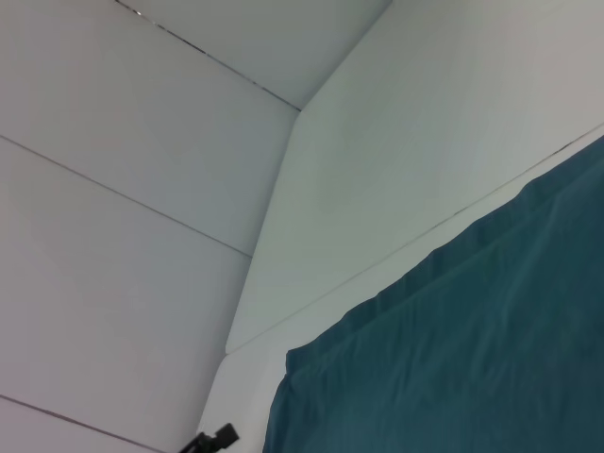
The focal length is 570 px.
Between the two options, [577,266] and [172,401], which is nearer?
[577,266]

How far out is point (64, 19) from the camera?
3.493ft

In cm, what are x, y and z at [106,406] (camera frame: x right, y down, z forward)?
(-32.1, 28.2, 91.9)

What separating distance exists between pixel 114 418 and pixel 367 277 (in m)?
0.537

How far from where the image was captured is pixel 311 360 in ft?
2.092

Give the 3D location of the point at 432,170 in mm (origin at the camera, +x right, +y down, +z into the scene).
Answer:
(132, -63, 605)

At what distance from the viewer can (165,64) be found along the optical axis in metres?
1.146

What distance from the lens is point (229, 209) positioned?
1.131 m

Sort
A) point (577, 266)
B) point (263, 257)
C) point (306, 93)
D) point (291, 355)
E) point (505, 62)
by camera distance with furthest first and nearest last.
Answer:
1. point (306, 93)
2. point (263, 257)
3. point (291, 355)
4. point (505, 62)
5. point (577, 266)

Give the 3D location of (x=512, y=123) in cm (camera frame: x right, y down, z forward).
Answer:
(18.2, -9.4, 51.1)

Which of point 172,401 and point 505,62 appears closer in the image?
point 505,62

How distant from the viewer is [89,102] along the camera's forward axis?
1.044m

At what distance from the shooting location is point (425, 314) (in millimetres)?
489

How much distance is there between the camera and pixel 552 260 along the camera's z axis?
38.7 cm

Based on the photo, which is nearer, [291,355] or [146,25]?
[291,355]

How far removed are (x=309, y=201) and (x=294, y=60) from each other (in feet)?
1.265

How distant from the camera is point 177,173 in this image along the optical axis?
43.11 inches

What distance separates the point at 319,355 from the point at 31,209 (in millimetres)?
589

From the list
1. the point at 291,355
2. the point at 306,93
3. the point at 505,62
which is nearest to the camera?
the point at 505,62

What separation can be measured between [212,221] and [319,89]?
1.260 feet

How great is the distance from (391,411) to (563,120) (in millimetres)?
268

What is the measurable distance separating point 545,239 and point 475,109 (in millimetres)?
223

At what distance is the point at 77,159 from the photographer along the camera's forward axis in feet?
3.300
